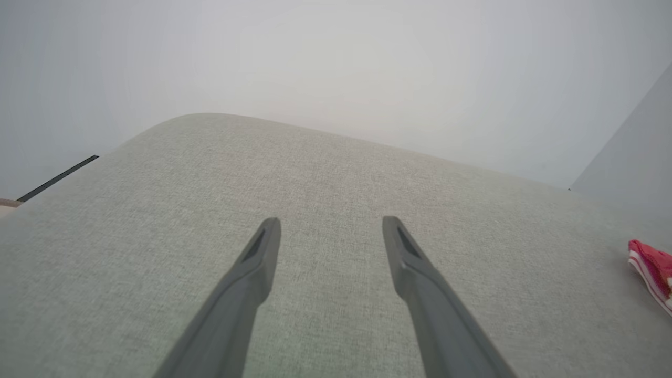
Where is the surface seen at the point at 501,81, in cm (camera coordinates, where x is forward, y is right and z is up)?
(55.0, 35.9, 21.1)

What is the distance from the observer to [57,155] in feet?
2.729

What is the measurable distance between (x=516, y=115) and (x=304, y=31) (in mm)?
513

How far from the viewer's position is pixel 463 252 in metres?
0.226

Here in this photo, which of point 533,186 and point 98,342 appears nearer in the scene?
point 98,342

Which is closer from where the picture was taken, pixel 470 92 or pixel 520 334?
pixel 520 334

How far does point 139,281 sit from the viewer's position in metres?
0.169

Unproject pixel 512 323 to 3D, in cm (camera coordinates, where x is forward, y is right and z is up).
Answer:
(18.0, 12.8, -10.5)

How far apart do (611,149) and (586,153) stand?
1.96 inches

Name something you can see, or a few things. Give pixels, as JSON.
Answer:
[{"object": "garment", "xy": [653, 265]}]

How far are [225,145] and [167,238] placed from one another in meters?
0.162

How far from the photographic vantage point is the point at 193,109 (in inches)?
26.98

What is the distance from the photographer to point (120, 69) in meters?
0.652

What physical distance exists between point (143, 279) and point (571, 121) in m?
0.810

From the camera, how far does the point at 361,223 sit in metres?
0.239

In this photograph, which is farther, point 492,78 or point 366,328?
point 492,78

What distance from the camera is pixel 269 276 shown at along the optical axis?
8.3 cm

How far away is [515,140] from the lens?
61.7 cm
